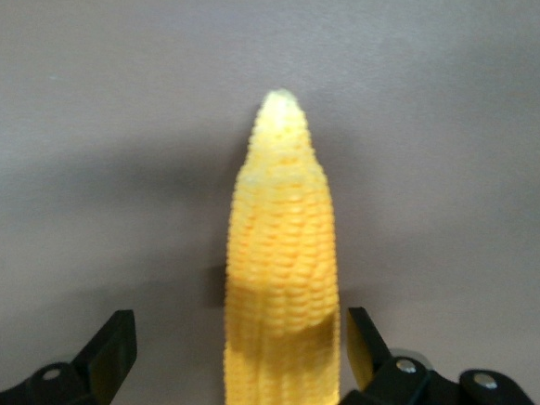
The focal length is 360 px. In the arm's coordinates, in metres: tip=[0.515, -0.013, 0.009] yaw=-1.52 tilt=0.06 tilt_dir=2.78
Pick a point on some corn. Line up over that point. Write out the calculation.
Corn: at (280, 303)
Spot straight below the gripper: (242, 314)
Gap right in the image ≈ 0.017 m
Gap up in the image ≈ 0.023 m
Image right, in the arm's axes = (cos(yaw), sin(yaw)) = (cos(-1.52), sin(-1.52)) = (0.051, -0.999)
Image up, in the arm's axes = (-sin(yaw), cos(yaw)) = (0.999, 0.051)
Move = gap right × image right + gap up × image up = 0.017 × (0.051, -0.999) + 0.023 × (0.999, 0.051) = (0.024, -0.016) m
Target = tip + move = (0.515, -0.013) + (0.024, -0.016) = (0.539, -0.029) m
Length of the move = √(0.024² + (-0.016)²) = 0.029 m
Lined up already (within 0.02 m)? 0.029 ≥ 0.02, so no
